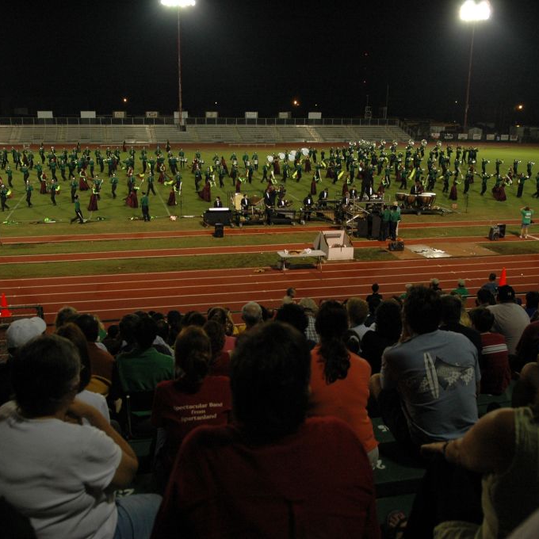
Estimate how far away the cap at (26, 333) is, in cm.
336.0
